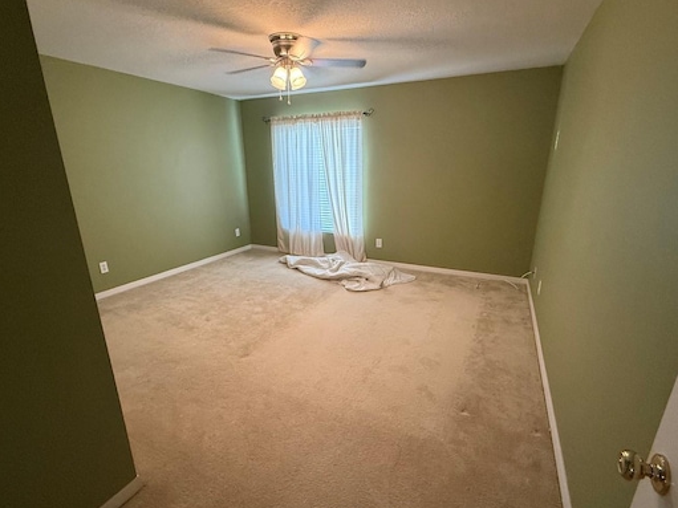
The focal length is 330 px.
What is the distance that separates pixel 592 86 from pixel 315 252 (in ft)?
11.3

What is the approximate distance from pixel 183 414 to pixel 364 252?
3066 mm

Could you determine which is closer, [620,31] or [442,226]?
[620,31]

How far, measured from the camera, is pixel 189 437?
5.46 feet

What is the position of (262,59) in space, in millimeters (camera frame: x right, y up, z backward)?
(-644, 1598, -2825)

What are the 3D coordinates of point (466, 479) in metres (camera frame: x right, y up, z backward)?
(0.56, -1.00, -1.44)

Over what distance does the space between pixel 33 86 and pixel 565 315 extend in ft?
7.91

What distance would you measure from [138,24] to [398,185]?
2870 millimetres

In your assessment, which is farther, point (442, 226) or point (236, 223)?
point (236, 223)

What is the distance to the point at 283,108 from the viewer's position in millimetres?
4545

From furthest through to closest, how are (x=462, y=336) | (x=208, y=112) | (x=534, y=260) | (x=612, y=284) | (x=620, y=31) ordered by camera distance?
(x=208, y=112), (x=534, y=260), (x=462, y=336), (x=620, y=31), (x=612, y=284)

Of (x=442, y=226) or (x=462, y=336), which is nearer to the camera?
(x=462, y=336)

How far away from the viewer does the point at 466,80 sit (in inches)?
141

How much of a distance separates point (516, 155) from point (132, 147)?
13.2 feet

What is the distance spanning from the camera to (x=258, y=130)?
481 centimetres

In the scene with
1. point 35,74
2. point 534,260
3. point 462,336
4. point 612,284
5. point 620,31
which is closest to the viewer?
point 35,74

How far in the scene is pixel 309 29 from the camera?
2191 mm

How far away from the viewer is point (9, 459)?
100 centimetres

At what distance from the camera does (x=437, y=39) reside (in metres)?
2.43

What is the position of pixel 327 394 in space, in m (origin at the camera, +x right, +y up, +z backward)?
(-0.08, -0.86, -1.99)

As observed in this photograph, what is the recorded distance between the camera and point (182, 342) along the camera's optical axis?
101 inches

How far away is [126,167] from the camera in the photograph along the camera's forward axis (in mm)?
3511

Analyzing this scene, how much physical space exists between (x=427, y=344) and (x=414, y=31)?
2.17 m
